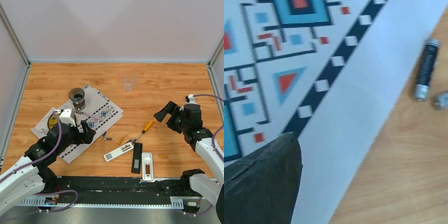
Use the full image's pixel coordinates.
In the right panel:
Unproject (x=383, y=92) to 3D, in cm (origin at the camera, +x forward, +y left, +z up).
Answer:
(27.4, -3.1, 1.2)

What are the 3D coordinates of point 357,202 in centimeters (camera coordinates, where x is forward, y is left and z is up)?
(26.9, -1.4, -5.5)

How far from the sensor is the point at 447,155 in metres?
0.284

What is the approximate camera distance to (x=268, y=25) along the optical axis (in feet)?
0.868

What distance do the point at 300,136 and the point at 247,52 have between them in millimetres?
57

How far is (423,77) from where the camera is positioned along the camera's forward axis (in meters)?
0.278

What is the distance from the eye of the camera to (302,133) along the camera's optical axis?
0.864 ft

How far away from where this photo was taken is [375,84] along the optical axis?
0.273 m

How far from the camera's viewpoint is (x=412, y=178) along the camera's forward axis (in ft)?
0.910

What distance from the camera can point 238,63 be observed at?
10.25 inches

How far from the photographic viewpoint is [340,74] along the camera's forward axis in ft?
0.882

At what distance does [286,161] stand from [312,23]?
151 millimetres

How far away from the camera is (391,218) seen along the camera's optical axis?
0.272m

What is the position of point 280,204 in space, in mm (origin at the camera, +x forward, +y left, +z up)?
(134, 15, -27)

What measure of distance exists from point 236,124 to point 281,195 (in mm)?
129

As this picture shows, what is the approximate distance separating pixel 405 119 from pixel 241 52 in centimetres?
10.7

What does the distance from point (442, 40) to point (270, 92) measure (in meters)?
0.121

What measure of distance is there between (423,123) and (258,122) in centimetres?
10.3
